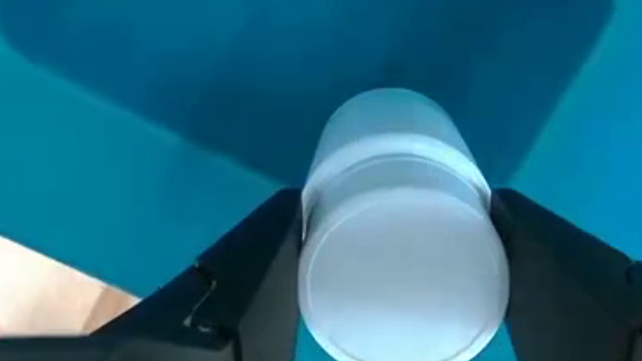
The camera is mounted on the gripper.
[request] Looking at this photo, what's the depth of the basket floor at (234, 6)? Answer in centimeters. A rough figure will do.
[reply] approx. 17 cm
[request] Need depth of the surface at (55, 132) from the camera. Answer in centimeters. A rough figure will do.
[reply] approx. 17 cm
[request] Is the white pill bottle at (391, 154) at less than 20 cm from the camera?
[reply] yes
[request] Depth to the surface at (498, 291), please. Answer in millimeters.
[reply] approx. 94 mm
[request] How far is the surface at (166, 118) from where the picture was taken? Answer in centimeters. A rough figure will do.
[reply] approx. 18 cm
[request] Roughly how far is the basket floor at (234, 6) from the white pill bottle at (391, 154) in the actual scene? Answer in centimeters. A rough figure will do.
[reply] approx. 8 cm
